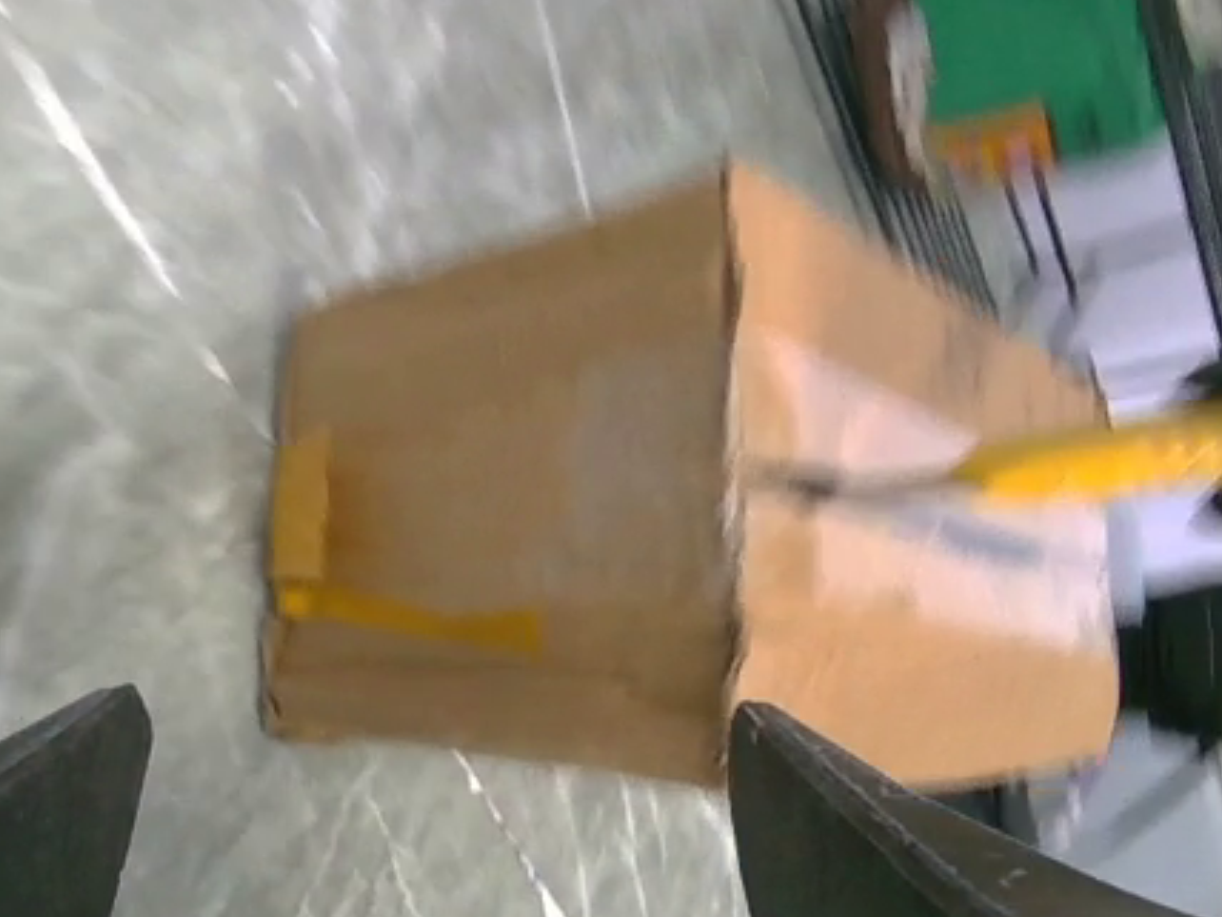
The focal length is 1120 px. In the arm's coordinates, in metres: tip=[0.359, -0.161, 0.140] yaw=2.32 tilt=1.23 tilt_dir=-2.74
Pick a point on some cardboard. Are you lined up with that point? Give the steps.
Cardboard: pixel (526, 555)
Going straight down, the gripper lands at: (37, 753)
Error right in the image ≈ 0.056 m
Error up in the image ≈ 0.038 m
Image right, in the arm's axes = (cos(yaw), sin(yaw)) = (cos(2.32), sin(2.32)) = (-0.681, 0.732)
Image up, in the arm's axes = (-sin(yaw), cos(yaw)) = (-0.732, -0.681)
Move = error right × image right + error up × image up = 0.056 × (-0.681, 0.732) + 0.038 × (-0.732, -0.681) = (-0.066, 0.015) m
New position = tip + move = (0.359, -0.161) + (-0.066, 0.015) = (0.293, -0.146) m
Length of the move = √((-0.066)² + 0.015²) = 0.068 m
Lined up (within 0.02 m)? 0.068 ≥ 0.02, so no
